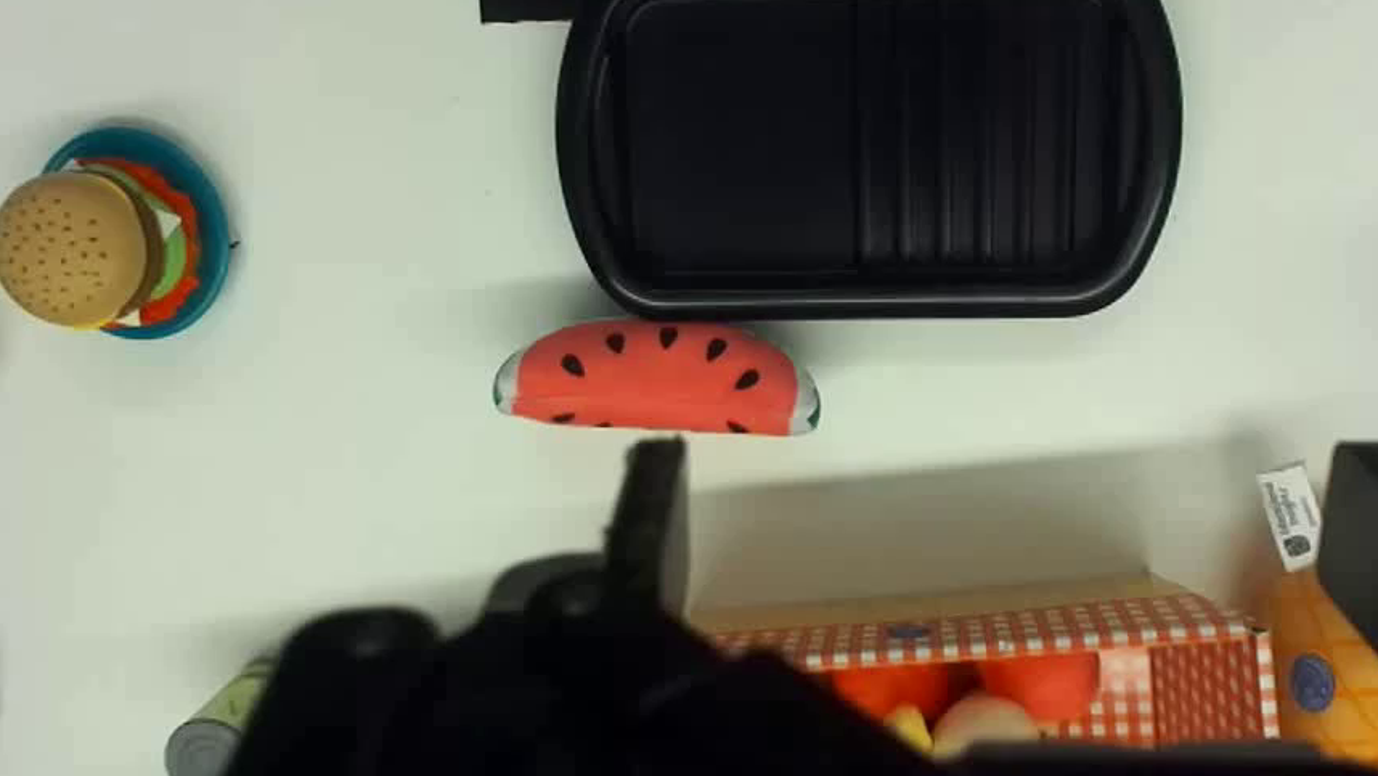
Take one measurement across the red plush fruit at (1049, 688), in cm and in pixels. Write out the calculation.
Actual size ~ 4.8 cm
Edge pixels: (990, 692), (1099, 685)
Size in the image = sqrt((1099 - 990)**2 + (692 - 685)**2) = 109 px
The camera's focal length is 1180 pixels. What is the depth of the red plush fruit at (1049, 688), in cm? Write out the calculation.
Distance = focal length * actual size / size in the image = 1180 * 4.8 / 109 = 52.0 cm
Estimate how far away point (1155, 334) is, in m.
0.526
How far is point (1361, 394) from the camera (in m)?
0.521
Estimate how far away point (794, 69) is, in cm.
51.3
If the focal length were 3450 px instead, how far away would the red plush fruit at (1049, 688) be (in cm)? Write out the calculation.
Distance = focal length * actual size / size in the image = 3450 * 4.8 / 109 = 151.9 cm
